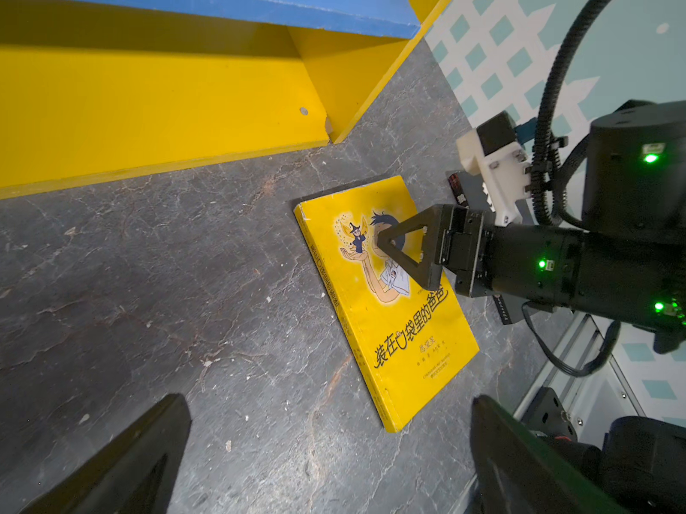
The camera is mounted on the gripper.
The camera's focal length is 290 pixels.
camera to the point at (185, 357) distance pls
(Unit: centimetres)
~20.2 centimetres
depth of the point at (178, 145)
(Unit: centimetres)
~23.0 centimetres
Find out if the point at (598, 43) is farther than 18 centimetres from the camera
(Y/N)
Y
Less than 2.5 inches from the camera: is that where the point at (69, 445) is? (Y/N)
N
